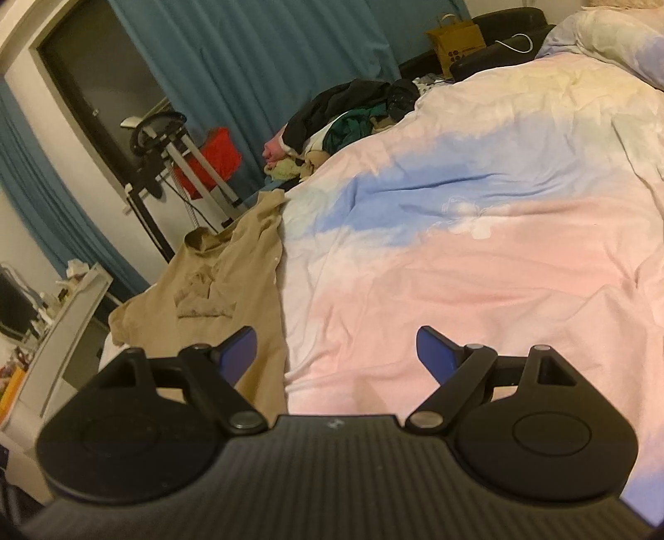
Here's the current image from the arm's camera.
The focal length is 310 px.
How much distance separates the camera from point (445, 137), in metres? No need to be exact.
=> 0.48 m
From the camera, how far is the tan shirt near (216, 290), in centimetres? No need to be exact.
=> 45 cm
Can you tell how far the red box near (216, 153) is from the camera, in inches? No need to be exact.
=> 46 in
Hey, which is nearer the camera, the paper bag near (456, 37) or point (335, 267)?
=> Point (335, 267)
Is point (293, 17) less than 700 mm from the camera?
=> Nope
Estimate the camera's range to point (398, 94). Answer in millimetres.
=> 1104 mm
